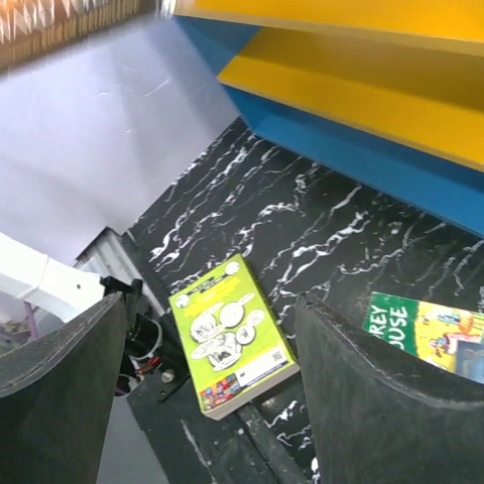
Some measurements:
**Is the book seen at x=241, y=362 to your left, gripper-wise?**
No

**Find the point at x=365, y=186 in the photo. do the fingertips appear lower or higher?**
Lower

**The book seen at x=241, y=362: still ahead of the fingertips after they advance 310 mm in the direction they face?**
No

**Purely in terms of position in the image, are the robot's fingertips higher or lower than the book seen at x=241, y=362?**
Higher

